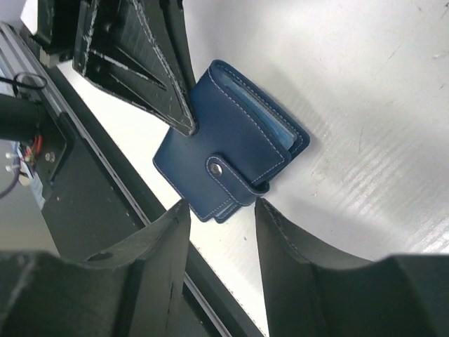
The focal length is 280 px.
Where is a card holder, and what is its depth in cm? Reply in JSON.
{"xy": [231, 140], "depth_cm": 17.6}
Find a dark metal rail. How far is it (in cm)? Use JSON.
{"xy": [114, 176], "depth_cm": 31.0}
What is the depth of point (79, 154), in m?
0.342
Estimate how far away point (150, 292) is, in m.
0.071
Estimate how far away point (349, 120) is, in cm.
18.3
